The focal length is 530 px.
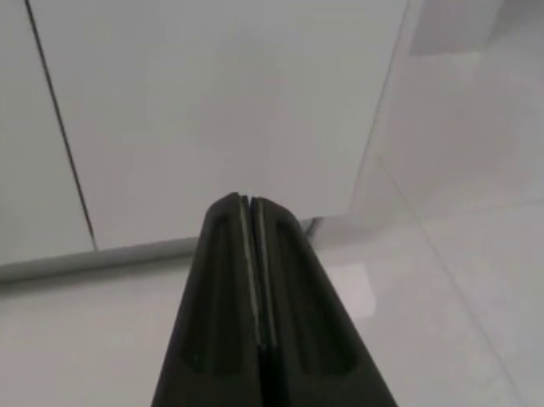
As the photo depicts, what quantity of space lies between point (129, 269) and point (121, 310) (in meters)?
0.078

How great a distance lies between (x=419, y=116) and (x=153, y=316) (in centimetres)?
76.4

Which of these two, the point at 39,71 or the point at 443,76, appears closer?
the point at 39,71

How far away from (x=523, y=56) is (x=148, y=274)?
1.157m

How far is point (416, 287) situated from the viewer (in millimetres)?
907

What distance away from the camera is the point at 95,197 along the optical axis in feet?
2.199

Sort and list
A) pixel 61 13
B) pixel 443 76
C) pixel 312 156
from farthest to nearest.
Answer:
pixel 443 76
pixel 312 156
pixel 61 13

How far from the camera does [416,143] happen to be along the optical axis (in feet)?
3.823

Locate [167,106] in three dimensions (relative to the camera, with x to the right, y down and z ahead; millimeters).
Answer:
(-122, -112, 603)

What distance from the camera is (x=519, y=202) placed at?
1074 millimetres

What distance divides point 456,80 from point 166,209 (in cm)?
90.9

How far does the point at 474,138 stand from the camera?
3.919ft

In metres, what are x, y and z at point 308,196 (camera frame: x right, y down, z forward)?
(0.053, -0.009, 0.797)

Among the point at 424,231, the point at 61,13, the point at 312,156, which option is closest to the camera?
the point at 61,13

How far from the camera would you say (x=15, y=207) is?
0.638 meters

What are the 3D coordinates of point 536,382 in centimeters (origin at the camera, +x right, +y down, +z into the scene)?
(39.4, 27.0, 81.6)

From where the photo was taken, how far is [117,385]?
725mm

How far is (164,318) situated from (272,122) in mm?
354

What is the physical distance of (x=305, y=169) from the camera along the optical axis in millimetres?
753

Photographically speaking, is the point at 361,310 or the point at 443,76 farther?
the point at 443,76

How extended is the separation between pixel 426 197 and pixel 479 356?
33.3cm

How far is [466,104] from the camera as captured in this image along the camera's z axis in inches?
50.35

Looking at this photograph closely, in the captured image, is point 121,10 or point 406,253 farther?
point 406,253
